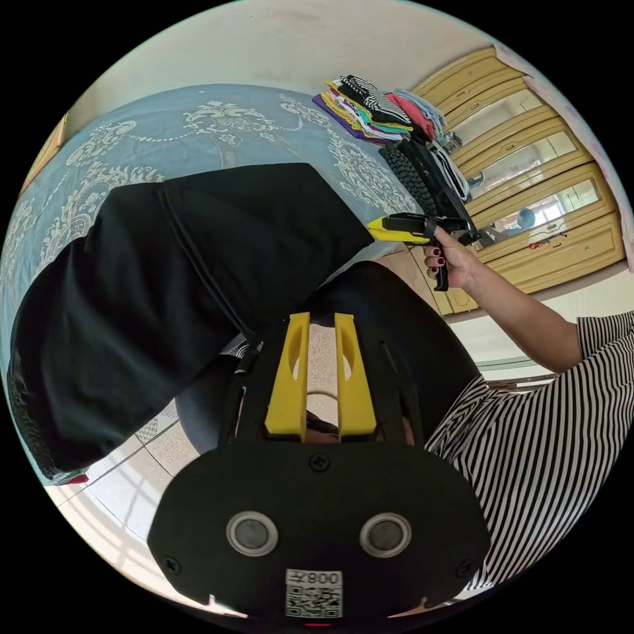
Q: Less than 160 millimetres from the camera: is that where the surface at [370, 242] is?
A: Nope.
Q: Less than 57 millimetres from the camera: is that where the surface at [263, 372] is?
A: Nope.
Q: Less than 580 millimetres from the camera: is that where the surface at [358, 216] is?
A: Yep.
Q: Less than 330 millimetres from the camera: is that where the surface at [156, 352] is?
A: Yep.
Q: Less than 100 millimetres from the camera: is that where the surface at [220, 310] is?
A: Nope.
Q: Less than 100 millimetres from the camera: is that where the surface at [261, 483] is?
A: Yep.
